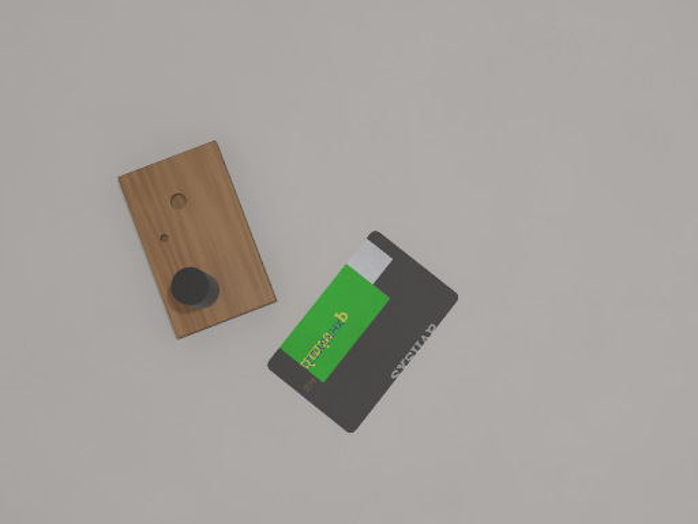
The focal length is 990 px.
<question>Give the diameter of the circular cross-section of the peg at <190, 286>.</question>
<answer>1.7 cm</answer>
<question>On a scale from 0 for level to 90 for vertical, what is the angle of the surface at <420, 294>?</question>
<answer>0°</answer>
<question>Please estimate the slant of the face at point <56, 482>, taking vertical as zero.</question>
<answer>90°</answer>
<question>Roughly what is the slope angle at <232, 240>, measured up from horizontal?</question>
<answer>0°</answer>
